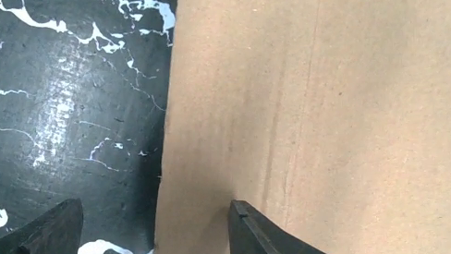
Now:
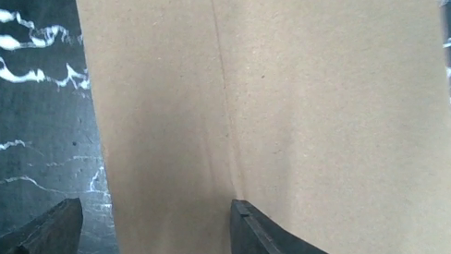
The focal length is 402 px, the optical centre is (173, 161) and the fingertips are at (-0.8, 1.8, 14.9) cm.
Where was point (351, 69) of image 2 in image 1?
[411, 108]
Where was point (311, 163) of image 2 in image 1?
[355, 186]
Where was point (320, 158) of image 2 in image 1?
[363, 183]
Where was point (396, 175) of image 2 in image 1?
[416, 213]
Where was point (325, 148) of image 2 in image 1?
[370, 175]
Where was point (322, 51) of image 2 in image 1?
[393, 83]
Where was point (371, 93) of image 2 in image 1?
[418, 134]
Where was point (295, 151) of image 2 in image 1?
[346, 172]
